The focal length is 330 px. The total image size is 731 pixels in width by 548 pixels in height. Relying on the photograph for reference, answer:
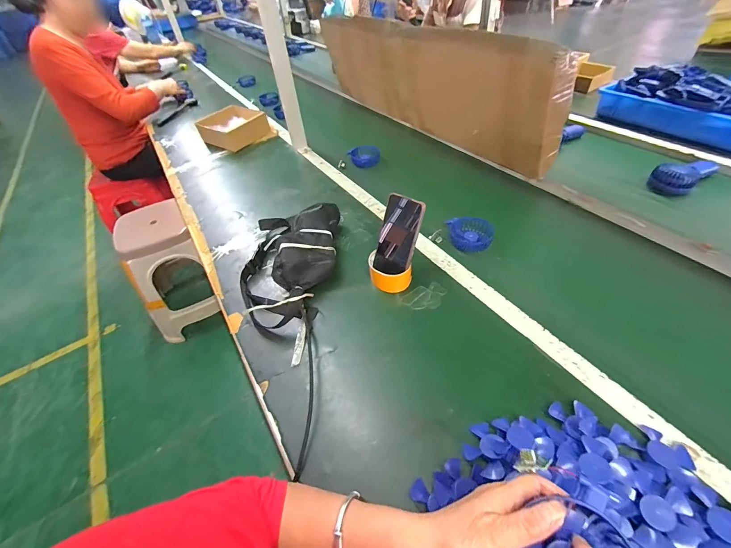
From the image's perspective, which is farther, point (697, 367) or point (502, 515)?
point (697, 367)

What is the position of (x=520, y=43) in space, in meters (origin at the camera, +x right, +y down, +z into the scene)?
(0.319, -0.473, 0.680)

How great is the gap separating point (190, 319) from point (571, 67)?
1.472 meters

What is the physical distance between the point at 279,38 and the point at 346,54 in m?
0.402

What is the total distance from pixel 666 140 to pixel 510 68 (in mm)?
550

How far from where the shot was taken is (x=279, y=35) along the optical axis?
86.5 centimetres

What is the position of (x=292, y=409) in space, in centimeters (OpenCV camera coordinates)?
(-11.0, 20.3, 49.4)

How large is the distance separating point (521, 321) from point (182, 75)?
2305 millimetres

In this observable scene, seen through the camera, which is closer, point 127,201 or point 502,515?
point 502,515

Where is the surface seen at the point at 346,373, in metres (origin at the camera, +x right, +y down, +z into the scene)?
(-0.031, 0.160, 0.531)

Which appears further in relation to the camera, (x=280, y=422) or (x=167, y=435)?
(x=167, y=435)

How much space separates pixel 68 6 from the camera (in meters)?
1.240

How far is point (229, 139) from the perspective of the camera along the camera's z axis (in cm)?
109.7

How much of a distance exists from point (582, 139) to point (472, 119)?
1.248 feet

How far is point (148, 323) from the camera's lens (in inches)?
57.79

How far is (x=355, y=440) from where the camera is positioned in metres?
0.460

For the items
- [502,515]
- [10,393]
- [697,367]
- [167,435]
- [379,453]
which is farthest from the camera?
[10,393]

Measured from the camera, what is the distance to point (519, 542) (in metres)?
0.255

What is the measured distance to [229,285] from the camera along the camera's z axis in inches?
27.05

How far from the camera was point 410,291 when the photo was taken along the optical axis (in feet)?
2.084

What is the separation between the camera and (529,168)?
2.663 feet

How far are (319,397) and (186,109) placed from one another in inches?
58.82

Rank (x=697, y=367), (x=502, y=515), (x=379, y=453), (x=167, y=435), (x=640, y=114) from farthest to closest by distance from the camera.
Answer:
(x=167, y=435), (x=640, y=114), (x=697, y=367), (x=379, y=453), (x=502, y=515)
